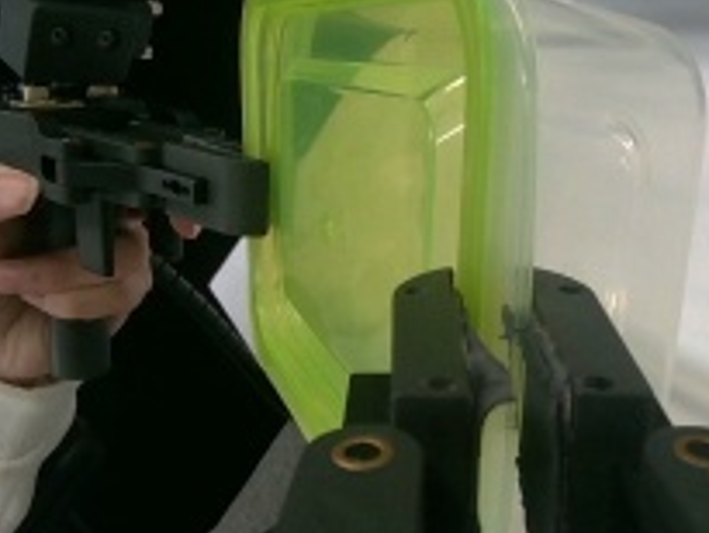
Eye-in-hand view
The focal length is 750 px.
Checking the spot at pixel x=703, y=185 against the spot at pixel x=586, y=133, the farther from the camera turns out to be the spot at pixel x=703, y=185.
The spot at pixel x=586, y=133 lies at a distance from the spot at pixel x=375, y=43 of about 58 mm.
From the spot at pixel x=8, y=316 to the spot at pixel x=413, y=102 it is 218 mm.
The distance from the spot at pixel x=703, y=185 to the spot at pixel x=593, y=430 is 209 mm.
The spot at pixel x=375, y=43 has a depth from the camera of 185 mm.
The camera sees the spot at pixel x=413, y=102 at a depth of 177 mm.
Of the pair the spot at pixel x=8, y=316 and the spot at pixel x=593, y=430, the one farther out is the spot at pixel x=8, y=316.
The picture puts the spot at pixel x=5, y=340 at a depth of 326 mm.
